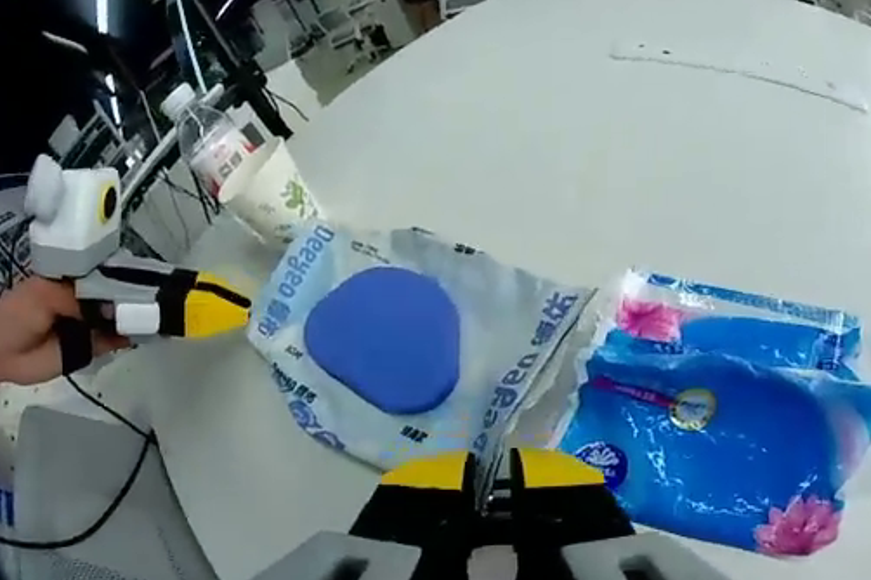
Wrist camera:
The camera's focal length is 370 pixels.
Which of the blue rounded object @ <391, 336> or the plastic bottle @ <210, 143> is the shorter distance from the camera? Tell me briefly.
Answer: Closer: the blue rounded object
